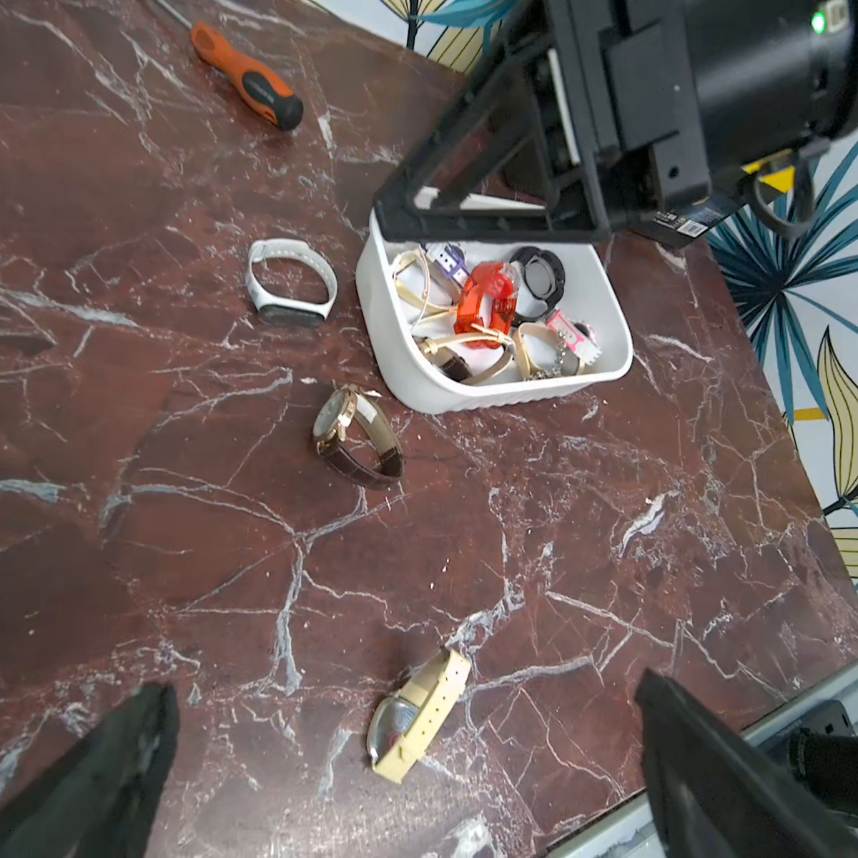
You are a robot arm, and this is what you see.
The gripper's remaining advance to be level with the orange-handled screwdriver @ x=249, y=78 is 39.6 centimetres.
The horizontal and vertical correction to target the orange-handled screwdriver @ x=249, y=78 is 12.5 centimetres to the left and 14.8 centimetres up.
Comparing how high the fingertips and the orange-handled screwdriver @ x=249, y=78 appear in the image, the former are lower.
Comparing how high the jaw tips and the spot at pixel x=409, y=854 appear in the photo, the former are higher.
